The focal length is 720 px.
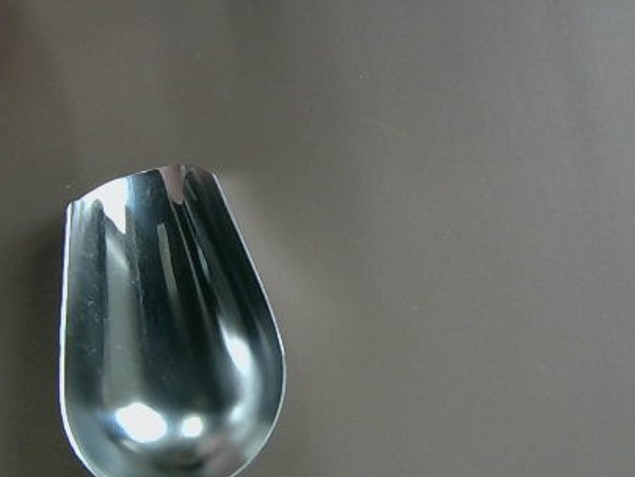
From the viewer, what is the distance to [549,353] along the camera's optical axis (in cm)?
34.1

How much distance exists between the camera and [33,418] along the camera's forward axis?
365 millimetres

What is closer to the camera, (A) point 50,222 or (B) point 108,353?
(B) point 108,353

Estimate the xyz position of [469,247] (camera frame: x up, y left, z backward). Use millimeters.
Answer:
(-4, -73, -345)

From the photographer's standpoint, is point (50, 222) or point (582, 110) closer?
point (582, 110)

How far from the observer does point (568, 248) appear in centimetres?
34.0

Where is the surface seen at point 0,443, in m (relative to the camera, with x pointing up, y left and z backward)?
(-0.098, 0.151, -0.367)

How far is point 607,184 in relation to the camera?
33.8 centimetres

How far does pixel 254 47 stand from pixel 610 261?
201 millimetres

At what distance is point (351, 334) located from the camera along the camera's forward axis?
35.0 centimetres

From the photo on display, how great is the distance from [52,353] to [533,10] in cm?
28.5

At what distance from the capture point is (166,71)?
358 mm

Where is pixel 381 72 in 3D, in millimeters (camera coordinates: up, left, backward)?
(80, -31, -348)

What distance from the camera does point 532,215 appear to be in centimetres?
34.2

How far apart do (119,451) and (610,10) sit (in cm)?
30.4

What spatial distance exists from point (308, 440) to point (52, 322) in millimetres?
135

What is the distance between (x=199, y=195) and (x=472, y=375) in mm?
155

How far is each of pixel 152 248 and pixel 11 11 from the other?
5.39 inches

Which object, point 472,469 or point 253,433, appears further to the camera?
point 472,469

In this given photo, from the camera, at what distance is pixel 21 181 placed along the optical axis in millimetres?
365

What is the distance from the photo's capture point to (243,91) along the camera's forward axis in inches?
13.96
